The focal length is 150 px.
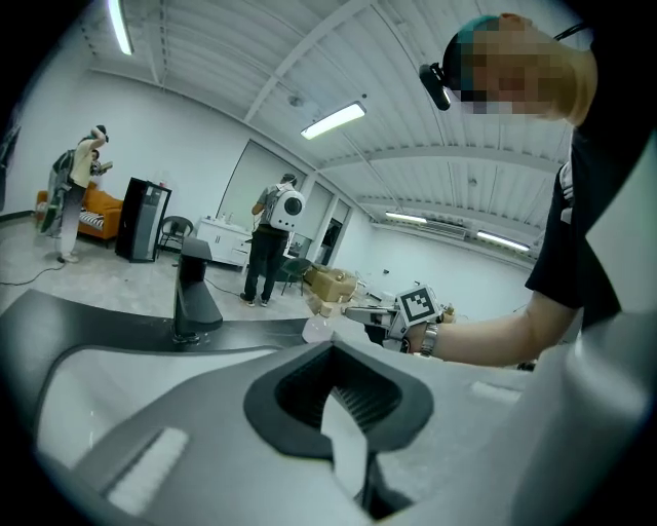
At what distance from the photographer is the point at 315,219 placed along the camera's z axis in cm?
393.6

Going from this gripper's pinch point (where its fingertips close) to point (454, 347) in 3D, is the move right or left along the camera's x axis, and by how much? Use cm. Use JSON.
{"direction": "right", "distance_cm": 22.6}

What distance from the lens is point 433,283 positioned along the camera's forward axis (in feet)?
12.398

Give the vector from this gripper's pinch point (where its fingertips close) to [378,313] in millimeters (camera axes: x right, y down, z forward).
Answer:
(90, 47, 189)

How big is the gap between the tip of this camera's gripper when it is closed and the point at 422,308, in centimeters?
21.0

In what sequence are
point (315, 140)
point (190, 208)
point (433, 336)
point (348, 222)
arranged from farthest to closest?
point (348, 222)
point (315, 140)
point (190, 208)
point (433, 336)

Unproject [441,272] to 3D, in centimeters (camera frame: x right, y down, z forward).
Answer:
(303.3, 22.6, 367.8)

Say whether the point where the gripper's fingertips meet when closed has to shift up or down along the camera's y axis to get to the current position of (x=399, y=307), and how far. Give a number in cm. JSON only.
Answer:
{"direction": "down", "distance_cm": 2.7}

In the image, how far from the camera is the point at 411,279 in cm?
417.9

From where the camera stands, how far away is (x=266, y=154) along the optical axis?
2.699 meters

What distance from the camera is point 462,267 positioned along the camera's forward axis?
3.345 m

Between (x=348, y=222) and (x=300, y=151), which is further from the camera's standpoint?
(x=348, y=222)

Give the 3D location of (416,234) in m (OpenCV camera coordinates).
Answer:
(2.506, -0.865, 4.135)

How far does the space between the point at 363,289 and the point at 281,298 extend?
9.400ft

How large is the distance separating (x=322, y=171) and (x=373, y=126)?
1.664m

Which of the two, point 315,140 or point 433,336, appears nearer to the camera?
point 433,336

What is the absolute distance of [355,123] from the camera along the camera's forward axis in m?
1.752

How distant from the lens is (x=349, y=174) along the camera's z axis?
10.514 feet

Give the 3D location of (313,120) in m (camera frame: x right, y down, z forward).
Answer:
(-0.248, -2.174, 1.840)

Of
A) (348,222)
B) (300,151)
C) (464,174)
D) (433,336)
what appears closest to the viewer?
(433,336)

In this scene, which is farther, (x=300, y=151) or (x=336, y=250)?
(x=336, y=250)

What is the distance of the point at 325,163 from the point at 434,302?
3.621 m

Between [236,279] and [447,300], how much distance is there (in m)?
4.797

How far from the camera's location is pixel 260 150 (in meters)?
2.589

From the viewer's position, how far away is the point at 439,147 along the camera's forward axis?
58.56 inches

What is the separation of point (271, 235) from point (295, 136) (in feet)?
7.478

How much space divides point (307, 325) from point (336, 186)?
4.110 m
